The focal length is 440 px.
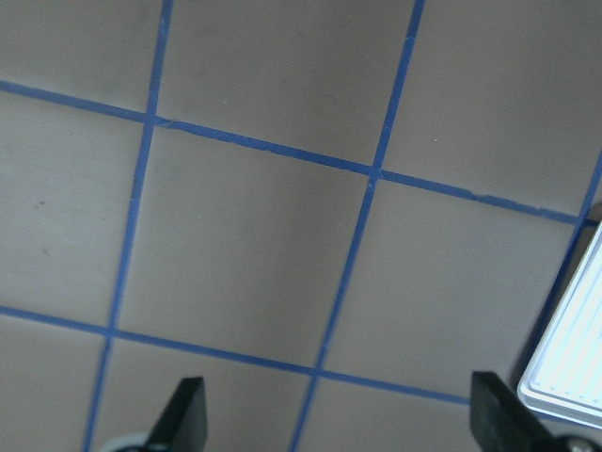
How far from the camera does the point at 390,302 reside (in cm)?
49.3

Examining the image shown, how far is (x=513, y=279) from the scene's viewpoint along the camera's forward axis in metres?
0.493

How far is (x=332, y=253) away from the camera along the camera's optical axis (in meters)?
0.478

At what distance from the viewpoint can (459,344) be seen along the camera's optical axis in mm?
508

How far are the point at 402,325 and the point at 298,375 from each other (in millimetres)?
133

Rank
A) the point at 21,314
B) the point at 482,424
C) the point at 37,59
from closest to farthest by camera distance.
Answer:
1. the point at 482,424
2. the point at 37,59
3. the point at 21,314

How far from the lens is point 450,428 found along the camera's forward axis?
533 millimetres

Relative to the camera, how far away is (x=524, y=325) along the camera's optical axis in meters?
0.506

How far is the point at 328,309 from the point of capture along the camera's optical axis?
19.36 inches

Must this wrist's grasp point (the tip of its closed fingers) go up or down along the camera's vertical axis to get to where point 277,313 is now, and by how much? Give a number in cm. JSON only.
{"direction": "down", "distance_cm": 4.0}

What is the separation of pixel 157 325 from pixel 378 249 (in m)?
0.260

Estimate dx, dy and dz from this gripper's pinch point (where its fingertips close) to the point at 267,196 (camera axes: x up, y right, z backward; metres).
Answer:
(0.089, -0.049, -0.302)

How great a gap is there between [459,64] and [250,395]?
16.88 inches

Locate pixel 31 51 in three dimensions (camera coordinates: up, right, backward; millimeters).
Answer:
(170, -264, -423)

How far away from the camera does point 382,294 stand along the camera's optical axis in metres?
0.491

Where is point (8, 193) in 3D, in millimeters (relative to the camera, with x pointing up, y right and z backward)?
(34, -305, -451)

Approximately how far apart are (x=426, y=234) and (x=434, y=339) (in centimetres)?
12.6

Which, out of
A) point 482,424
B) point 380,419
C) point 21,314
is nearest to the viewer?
point 482,424

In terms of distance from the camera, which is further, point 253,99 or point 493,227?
point 493,227

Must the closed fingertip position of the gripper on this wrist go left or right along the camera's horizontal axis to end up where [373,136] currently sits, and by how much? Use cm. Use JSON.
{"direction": "right", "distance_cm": 6.2}

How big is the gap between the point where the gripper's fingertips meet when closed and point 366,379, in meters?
0.379

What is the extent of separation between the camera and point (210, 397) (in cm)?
51.1

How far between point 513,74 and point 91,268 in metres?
0.486

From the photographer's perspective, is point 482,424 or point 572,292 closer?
point 482,424

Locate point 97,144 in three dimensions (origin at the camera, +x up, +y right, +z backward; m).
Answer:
(0.083, -0.209, -0.444)

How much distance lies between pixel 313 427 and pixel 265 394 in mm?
73

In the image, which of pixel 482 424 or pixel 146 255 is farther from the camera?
pixel 146 255
